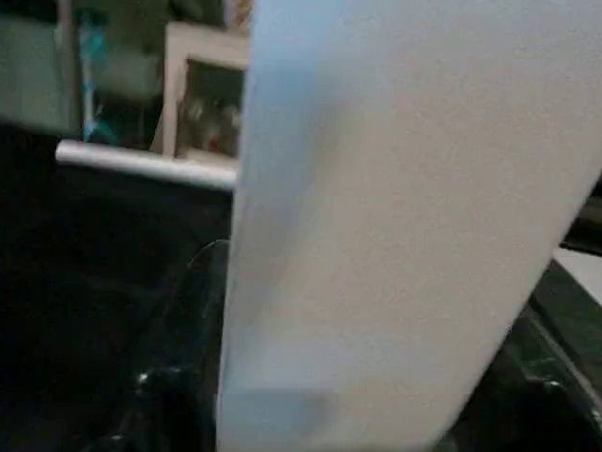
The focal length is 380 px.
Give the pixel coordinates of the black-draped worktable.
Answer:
[80,283]

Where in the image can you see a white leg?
[139,162]

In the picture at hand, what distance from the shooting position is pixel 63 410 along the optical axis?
250 millimetres

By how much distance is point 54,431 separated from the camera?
238 mm

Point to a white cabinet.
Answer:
(200,83)

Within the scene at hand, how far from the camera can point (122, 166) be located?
1.960ft

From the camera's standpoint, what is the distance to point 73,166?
0.58 m

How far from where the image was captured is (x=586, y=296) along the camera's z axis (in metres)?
0.54

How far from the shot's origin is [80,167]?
0.58 metres
